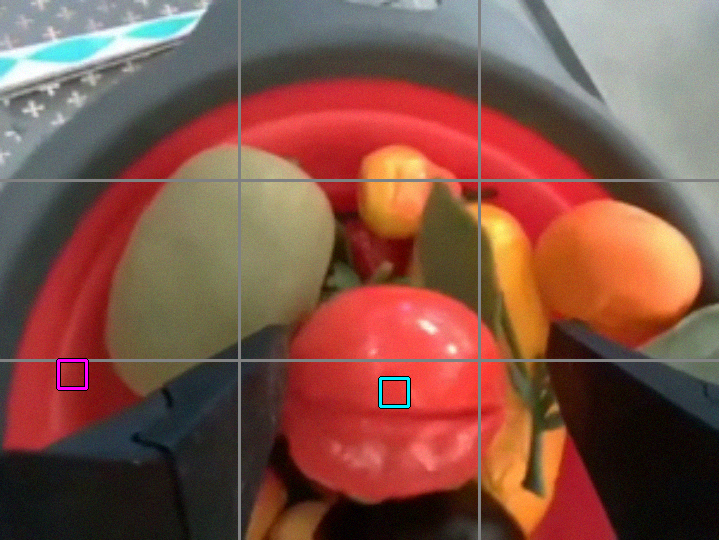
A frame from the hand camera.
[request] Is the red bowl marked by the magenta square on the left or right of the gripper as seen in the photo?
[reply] For the red bowl marked by the magenta square, it's left.
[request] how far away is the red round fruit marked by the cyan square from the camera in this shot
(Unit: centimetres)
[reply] The red round fruit marked by the cyan square sits about 9.8 cm away.
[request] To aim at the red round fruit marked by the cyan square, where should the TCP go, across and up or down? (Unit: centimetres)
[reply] Just 0.9 cm to the left and 0.2 cm down.
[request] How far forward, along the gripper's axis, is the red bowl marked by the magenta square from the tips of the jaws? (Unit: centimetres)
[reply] About 0.7 cm along the axis.
